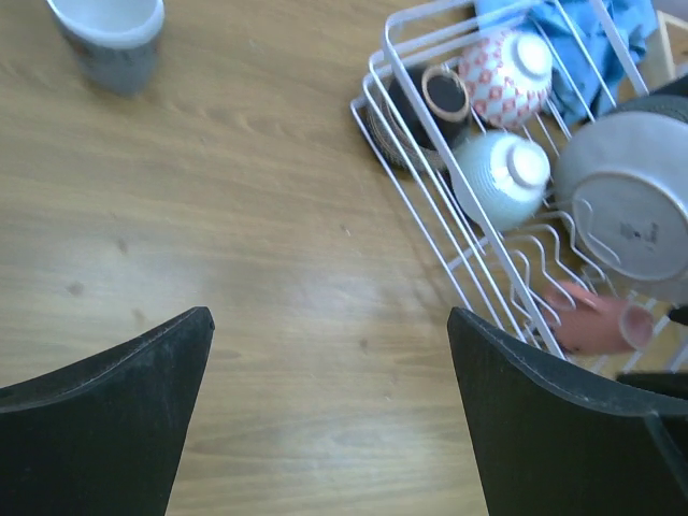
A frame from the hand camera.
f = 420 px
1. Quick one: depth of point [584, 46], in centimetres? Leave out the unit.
49.0
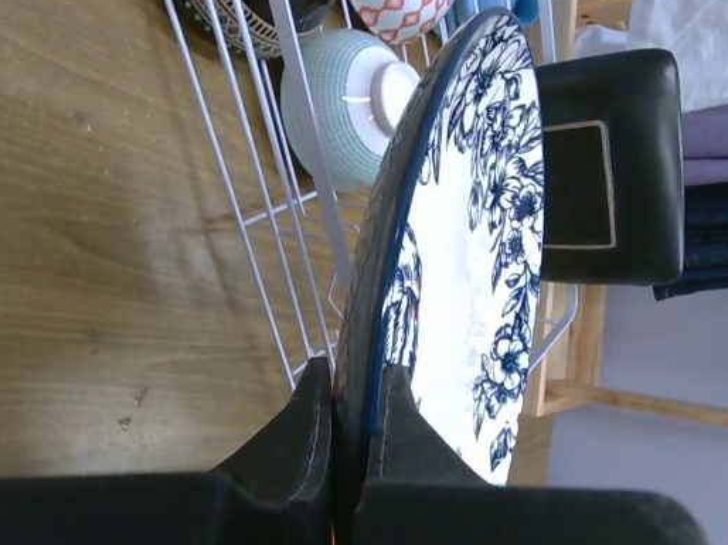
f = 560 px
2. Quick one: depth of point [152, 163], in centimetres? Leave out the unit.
32.4
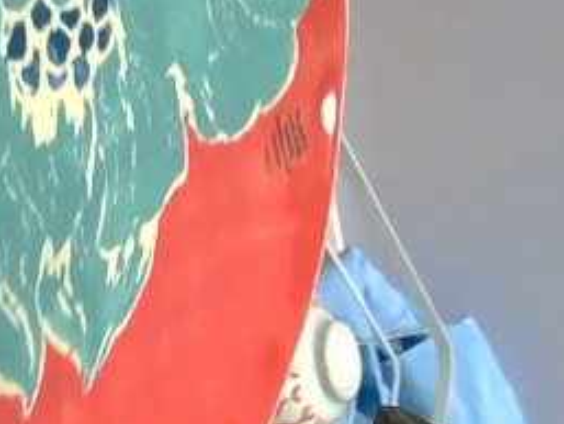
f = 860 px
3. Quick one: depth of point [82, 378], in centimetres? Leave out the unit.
19.5
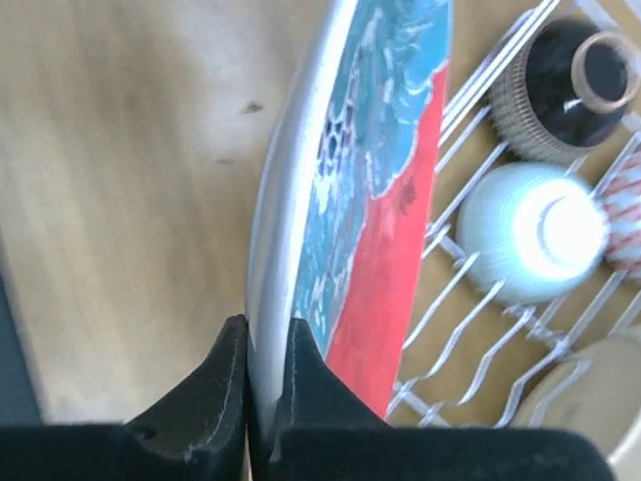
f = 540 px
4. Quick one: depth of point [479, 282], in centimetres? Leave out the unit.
41.8
